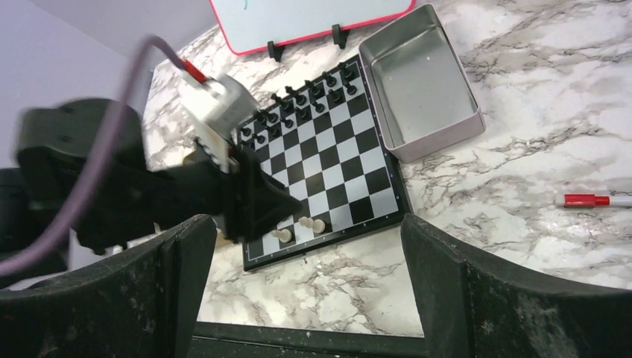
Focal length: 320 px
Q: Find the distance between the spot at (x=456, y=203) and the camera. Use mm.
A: 380
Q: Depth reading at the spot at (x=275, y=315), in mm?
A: 475
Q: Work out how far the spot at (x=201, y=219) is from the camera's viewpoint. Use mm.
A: 136
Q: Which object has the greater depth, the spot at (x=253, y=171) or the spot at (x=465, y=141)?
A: spot at (x=465, y=141)
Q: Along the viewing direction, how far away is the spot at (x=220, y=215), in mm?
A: 306
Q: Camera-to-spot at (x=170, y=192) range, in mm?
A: 269
